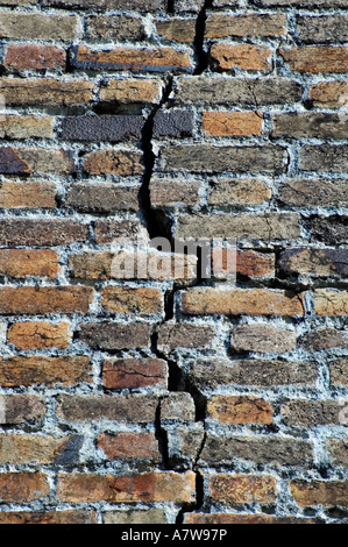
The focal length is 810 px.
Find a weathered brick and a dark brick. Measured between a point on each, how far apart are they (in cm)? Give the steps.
Weathered brick: at (128, 488), depth ~ 128.5 cm
Dark brick: at (101, 128), depth ~ 138.8 cm
Difference across the image ~ 59.2 cm
Depth difference = 138.8 - 128.5 = 10.3 cm
Total distance = sqrt(difference across the image**2 + depth difference**2) = sqrt(59.2**2 + 10.3**2) = 60.1 cm
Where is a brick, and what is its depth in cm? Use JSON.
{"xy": [251, 373], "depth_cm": 132.3}
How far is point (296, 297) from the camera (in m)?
1.348
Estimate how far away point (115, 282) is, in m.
1.348
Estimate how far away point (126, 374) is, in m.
1.322
